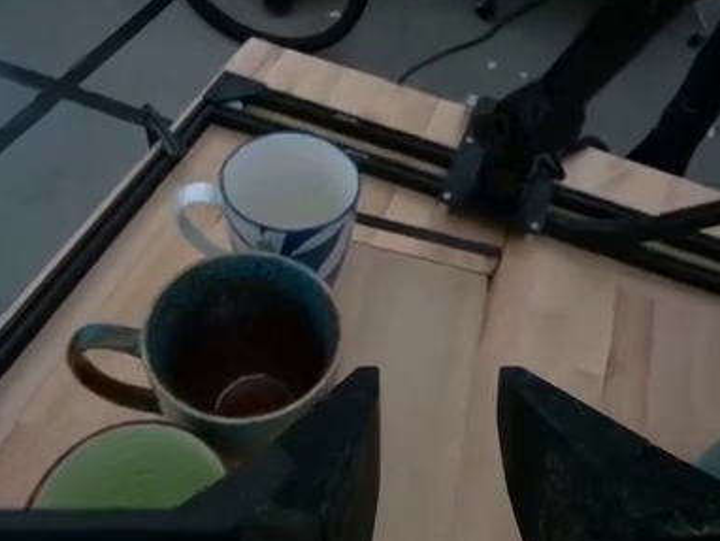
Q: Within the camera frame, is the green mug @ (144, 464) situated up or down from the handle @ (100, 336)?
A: Down
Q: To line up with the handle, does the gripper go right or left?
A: Left
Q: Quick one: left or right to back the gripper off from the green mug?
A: Right
